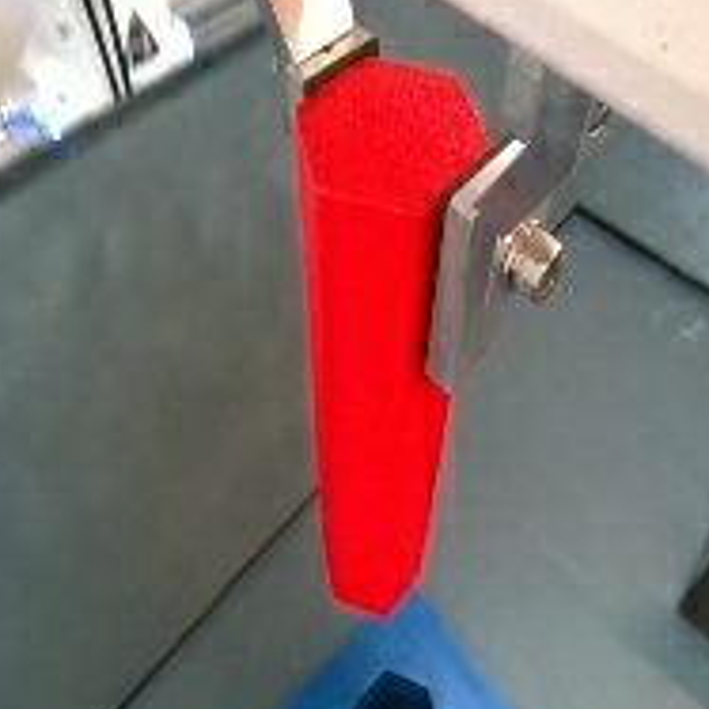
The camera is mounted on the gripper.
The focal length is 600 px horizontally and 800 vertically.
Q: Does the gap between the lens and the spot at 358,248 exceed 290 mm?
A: No
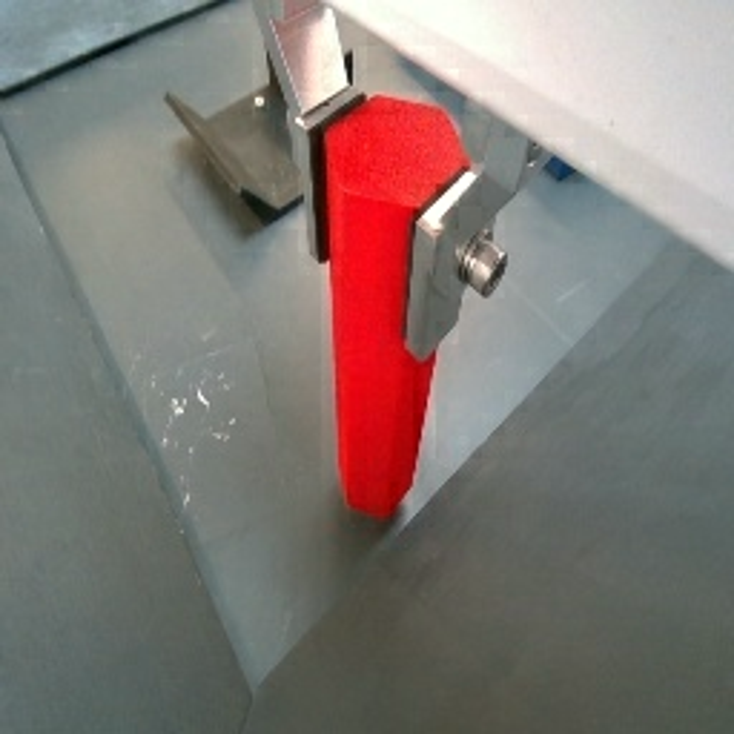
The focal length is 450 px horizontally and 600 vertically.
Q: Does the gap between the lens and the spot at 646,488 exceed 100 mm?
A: Yes
